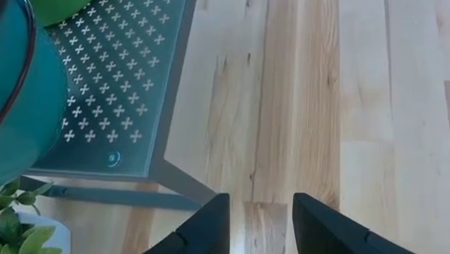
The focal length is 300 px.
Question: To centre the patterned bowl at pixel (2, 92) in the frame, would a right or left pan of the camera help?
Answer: left

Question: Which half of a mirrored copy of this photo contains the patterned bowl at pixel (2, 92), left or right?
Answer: right

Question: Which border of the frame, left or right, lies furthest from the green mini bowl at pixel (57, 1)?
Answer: right

